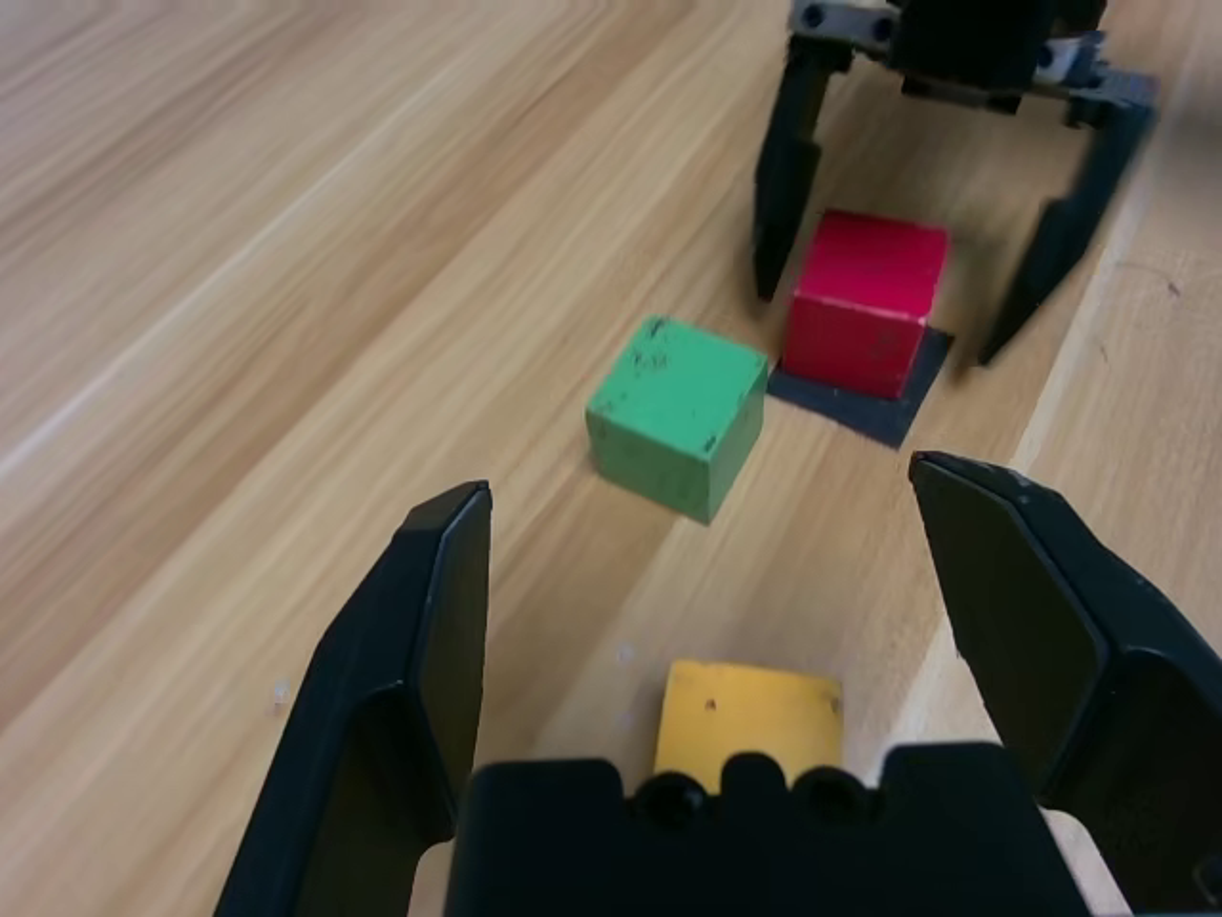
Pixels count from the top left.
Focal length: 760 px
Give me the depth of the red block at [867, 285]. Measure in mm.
230 millimeters
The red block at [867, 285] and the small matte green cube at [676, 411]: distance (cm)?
7.5 centimeters
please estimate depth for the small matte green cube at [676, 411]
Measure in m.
0.208 meters
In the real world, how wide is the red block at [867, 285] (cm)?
3.9 centimeters
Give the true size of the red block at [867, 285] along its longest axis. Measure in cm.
5.5 centimeters
